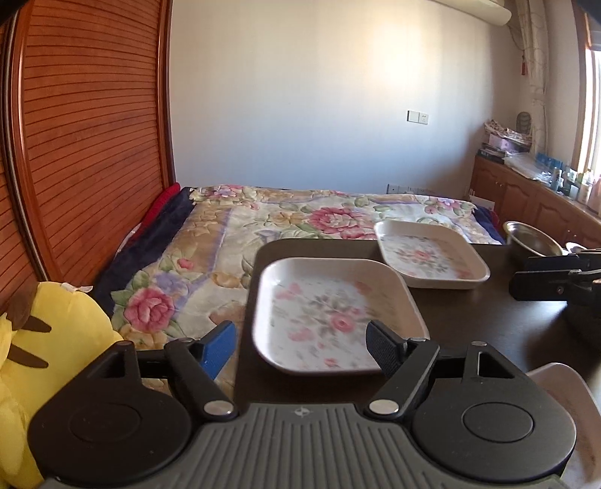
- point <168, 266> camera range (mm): 675
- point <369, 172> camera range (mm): 2000
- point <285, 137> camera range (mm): 1850
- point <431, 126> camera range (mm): 1799
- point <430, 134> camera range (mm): 1833
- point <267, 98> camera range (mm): 1697
